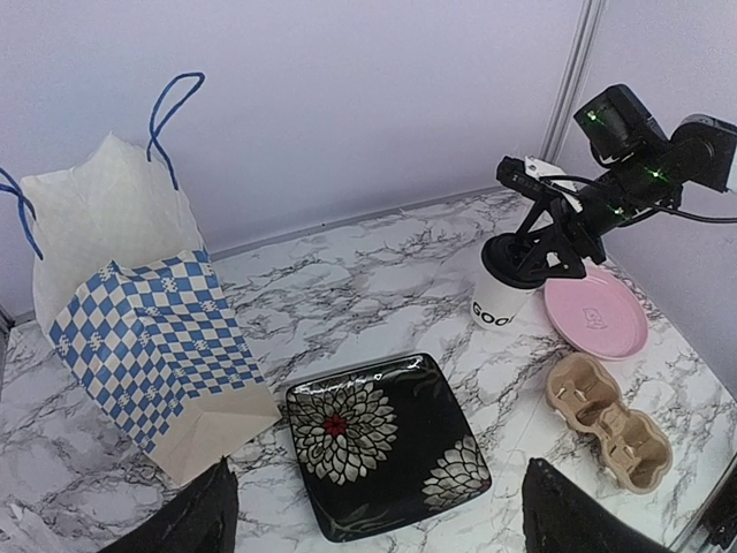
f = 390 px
depth to the surface at x=583, y=154	75.6 cm
camera-to-surface at x=706, y=304 distance	55.9 cm
the surface at x=113, y=429 z distance from camera	39.7 cm
depth reading for the surface at x=288, y=265	61.3 cm
the surface at x=380, y=472 z-depth	39.1 cm
the surface at x=440, y=205 vs the surface at x=303, y=303 nearer	the surface at x=303, y=303
distance the surface at x=583, y=154 to the surface at x=380, y=472	76.9 cm
